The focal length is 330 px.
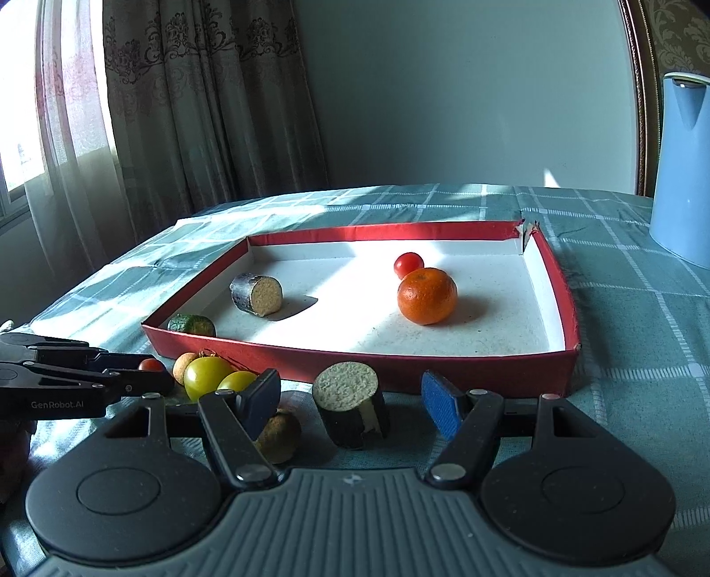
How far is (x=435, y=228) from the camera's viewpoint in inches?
12.48

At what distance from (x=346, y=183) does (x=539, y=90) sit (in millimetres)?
868

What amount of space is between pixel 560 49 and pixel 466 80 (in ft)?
1.123

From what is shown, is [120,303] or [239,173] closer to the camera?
[120,303]

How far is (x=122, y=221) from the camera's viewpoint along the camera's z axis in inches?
32.06

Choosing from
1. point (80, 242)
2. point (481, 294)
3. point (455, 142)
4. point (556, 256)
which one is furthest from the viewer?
point (455, 142)

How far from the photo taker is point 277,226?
515mm

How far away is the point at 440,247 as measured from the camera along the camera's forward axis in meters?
0.320

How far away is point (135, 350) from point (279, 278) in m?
0.167

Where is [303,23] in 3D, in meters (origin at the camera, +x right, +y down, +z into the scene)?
(-0.207, -1.159, 1.046)

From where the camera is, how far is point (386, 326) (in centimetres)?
24.4

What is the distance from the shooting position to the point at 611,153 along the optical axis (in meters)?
0.678

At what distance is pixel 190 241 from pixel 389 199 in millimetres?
365

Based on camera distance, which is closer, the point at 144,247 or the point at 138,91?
the point at 144,247

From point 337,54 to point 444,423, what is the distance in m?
1.381

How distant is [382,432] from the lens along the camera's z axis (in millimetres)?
147

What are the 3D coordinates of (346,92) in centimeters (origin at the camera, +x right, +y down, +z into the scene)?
(-2.2, -80.2, 112.7)

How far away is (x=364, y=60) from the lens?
3.321ft

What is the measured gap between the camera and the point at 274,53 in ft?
3.453

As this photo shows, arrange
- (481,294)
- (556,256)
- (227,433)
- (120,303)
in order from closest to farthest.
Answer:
(227,433) < (481,294) < (556,256) < (120,303)

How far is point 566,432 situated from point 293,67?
150.0 centimetres

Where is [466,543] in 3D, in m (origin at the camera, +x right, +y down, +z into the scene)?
(0.017, 0.037, 0.037)
